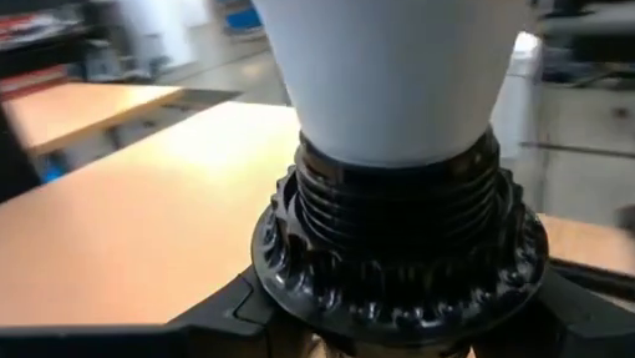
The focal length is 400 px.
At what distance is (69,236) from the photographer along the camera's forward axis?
2.441ft

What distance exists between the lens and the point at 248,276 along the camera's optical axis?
7.6cm

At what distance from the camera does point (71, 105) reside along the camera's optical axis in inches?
60.07

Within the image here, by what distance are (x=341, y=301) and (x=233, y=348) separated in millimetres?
25

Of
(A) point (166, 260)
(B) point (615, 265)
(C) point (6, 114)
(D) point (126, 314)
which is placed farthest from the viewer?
(C) point (6, 114)

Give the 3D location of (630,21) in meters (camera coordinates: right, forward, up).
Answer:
(0.450, 0.536, 0.226)

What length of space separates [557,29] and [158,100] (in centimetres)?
119.8

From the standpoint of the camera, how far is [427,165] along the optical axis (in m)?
0.062

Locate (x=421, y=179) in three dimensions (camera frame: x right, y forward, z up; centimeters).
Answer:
(1.6, 6.1, 0.0)

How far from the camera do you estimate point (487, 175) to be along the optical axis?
0.064 metres

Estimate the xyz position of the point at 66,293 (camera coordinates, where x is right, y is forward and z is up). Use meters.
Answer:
(-0.353, 0.598, -0.162)

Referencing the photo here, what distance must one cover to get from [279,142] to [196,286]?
1.531ft

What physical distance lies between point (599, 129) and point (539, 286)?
2868 millimetres

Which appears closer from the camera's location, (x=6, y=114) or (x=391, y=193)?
(x=391, y=193)

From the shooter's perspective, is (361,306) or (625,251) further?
(625,251)

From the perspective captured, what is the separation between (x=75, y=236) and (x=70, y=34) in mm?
2731

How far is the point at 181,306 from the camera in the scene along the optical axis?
52.7 cm

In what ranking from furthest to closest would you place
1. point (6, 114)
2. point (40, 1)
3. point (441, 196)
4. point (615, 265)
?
1. point (40, 1)
2. point (6, 114)
3. point (615, 265)
4. point (441, 196)

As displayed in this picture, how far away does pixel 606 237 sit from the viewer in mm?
485

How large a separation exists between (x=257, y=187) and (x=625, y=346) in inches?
29.42

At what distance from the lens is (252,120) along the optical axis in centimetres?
113.1

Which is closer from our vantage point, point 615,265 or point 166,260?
point 615,265

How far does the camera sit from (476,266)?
0.204 ft
